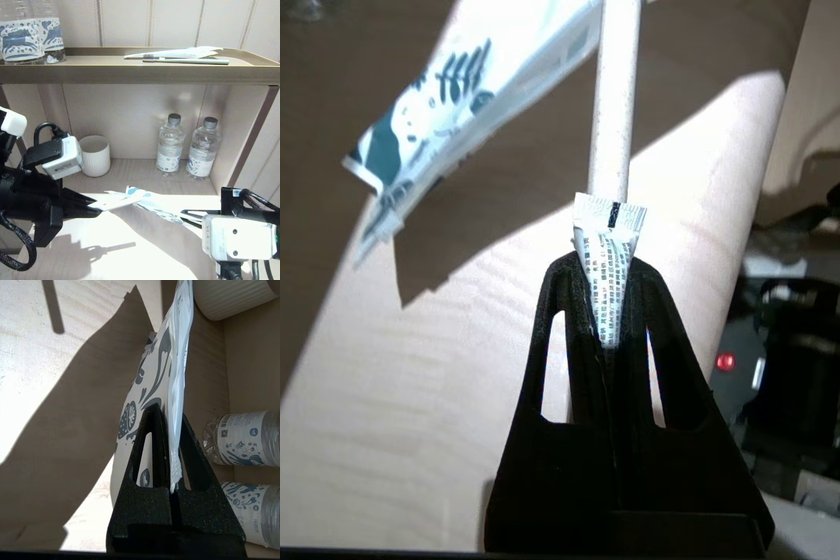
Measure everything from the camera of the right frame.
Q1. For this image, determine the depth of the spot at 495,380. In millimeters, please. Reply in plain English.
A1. From the viewpoint of this photo, the spot at 495,380 is 259 mm away.

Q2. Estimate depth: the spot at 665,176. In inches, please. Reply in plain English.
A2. Measured from the camera, the spot at 665,176 is 11.1 in away.

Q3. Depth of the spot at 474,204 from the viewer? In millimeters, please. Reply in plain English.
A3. In camera coordinates, the spot at 474,204 has a depth of 283 mm.

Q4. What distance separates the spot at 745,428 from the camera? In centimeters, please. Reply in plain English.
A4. The spot at 745,428 lies at roughly 77.3 cm from the camera.

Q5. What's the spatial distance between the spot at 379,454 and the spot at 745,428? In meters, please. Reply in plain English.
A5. A straight line from the spot at 379,454 to the spot at 745,428 would be 0.657 m long.

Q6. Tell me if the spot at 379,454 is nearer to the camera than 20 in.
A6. yes

